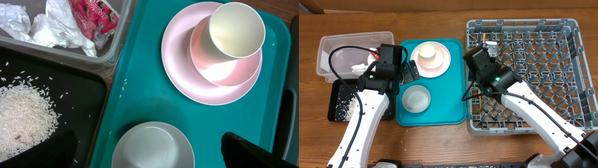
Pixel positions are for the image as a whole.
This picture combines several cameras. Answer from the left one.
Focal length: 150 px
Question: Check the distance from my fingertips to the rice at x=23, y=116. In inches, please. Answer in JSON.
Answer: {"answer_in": 9.8}

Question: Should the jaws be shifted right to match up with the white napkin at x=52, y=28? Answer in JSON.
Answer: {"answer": false}

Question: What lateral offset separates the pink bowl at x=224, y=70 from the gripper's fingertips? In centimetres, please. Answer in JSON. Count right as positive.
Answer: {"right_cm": 13.8}

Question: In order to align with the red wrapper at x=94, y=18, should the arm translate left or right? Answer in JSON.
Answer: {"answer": "left"}

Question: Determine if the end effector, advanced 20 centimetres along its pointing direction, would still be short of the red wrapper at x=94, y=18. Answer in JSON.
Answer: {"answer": false}

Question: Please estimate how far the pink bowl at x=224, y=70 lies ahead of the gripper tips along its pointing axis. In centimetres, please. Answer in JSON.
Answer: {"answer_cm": 19.3}

